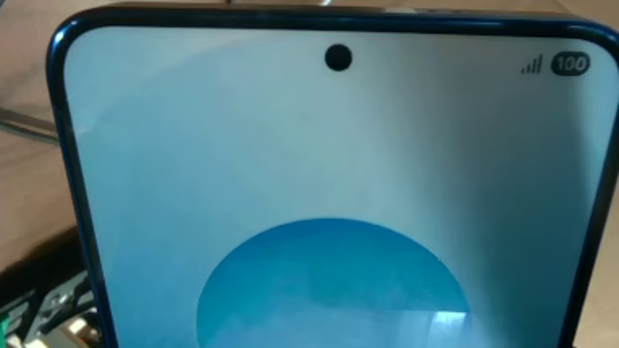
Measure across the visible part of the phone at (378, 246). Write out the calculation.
Physical size ≈ 7.4 cm
Endpoints: (83, 241), (595, 250)
Size in the image = √((595 - 83)² + (250 - 241)²) = 512 px
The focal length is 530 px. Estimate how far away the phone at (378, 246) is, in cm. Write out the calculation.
Distance from the camera = focal length × physical size / size in the image = 530 × 7.4 / 512 = 7.7 cm
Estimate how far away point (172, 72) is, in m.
0.066
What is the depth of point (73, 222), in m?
0.386
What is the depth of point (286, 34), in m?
0.064
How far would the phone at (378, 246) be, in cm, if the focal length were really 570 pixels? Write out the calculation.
Distance from the camera = focal length × physical size / size in the image = 570 × 7.4 / 512 = 8.2 cm
